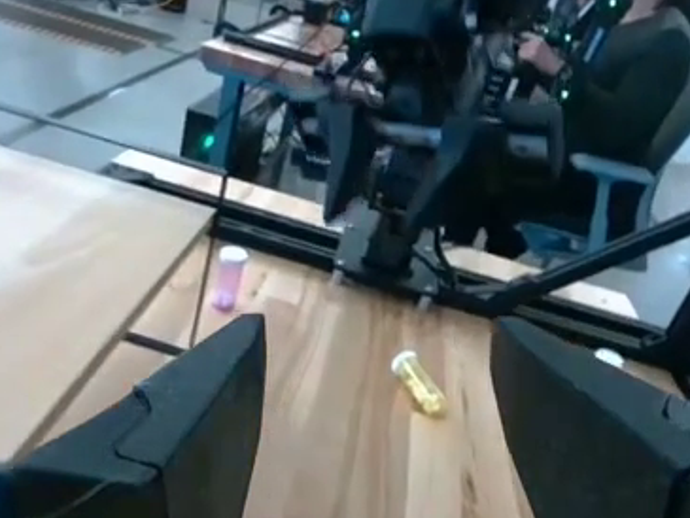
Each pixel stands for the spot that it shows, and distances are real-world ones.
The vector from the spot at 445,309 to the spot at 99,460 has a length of 696 mm.
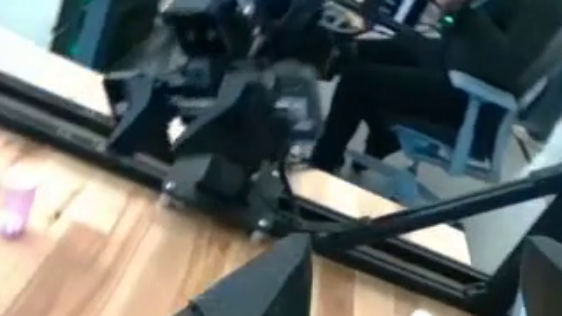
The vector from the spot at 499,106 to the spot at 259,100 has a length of 1553 mm.
